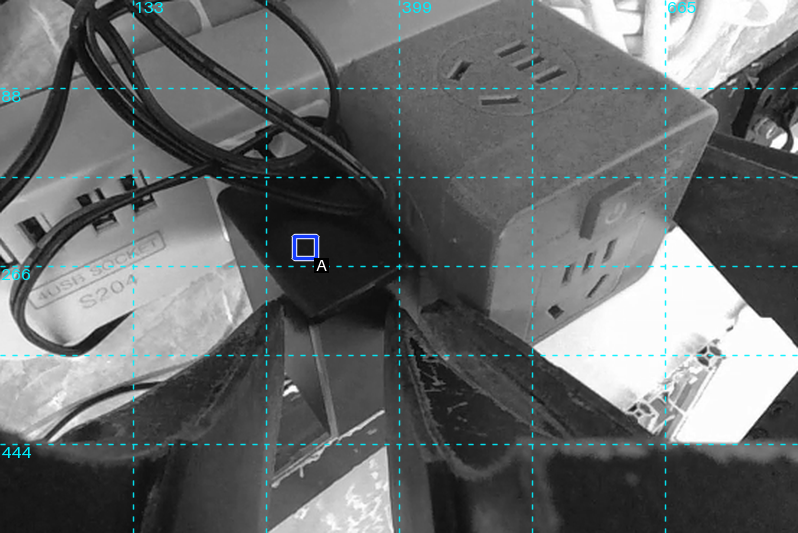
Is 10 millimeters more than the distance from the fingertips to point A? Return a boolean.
false
